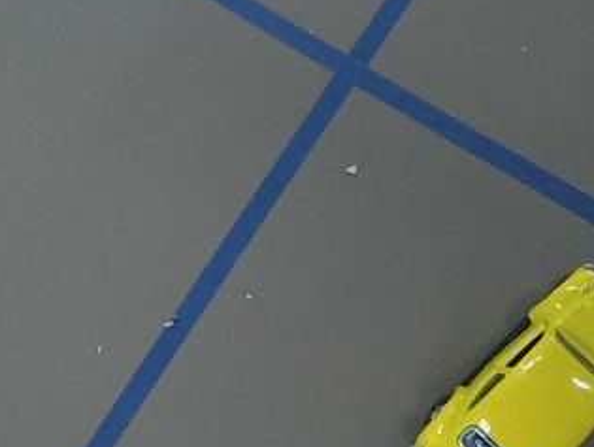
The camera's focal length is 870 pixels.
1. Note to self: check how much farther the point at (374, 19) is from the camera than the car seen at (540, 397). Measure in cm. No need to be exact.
6 cm.
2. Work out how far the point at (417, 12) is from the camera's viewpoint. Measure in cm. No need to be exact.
39 cm.
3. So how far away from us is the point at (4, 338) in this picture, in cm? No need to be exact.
36 cm.
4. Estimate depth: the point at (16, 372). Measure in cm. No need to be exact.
35 cm.
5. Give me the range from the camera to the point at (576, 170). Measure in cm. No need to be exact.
37 cm.
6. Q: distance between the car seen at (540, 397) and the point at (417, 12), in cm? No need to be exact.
17 cm.
